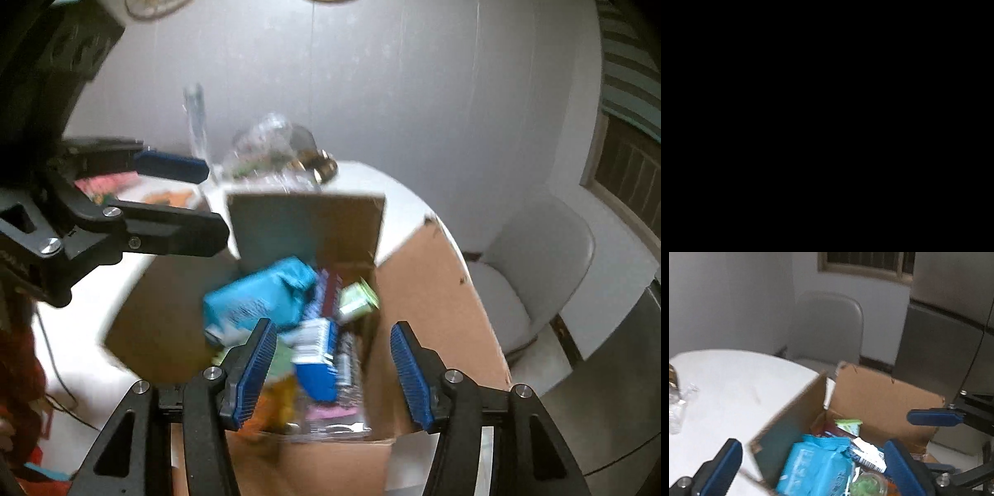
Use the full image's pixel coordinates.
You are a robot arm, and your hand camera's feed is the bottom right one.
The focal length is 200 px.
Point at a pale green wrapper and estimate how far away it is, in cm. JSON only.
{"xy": [848, 424], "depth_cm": 24.9}
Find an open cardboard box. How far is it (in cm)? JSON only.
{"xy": [879, 390], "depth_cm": 25.0}
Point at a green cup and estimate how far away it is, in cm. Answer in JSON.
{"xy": [868, 491], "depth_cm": 18.7}
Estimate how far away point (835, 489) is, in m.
0.183
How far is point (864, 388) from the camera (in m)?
0.259
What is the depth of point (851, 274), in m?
1.562
